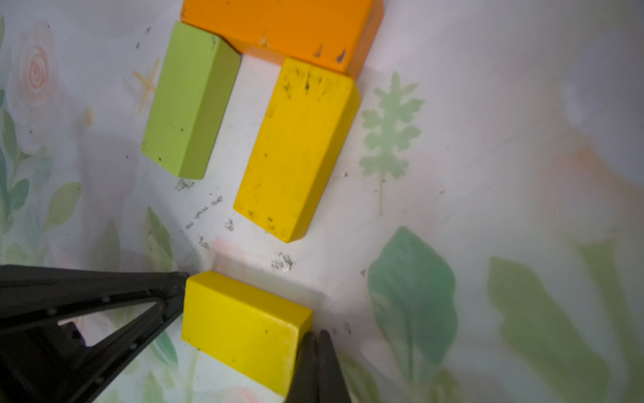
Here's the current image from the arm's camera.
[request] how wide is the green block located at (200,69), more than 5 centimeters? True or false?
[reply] false
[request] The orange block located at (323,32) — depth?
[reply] 7.7 centimeters
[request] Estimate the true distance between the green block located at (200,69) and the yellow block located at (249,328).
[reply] 10.5 centimeters
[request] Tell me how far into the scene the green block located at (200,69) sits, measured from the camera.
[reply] 9.7 centimeters
